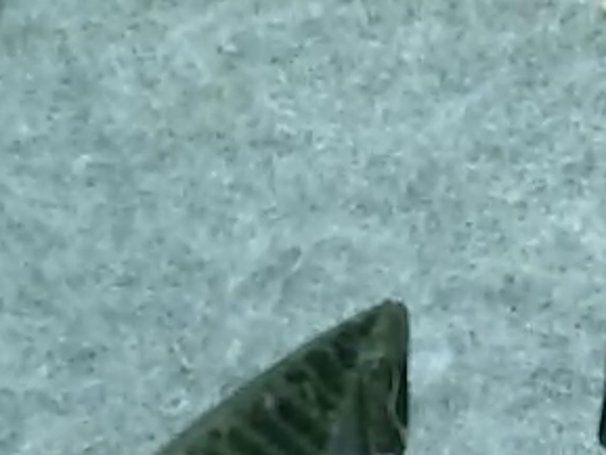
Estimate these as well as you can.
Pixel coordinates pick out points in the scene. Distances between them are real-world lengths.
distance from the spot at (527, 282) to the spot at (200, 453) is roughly 0.078 m
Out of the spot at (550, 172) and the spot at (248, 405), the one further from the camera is the spot at (550, 172).
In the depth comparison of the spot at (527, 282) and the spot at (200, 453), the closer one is the spot at (200, 453).
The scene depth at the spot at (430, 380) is 0.163 m.
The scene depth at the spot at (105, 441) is 0.173 m.
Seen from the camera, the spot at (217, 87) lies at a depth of 0.174 m.
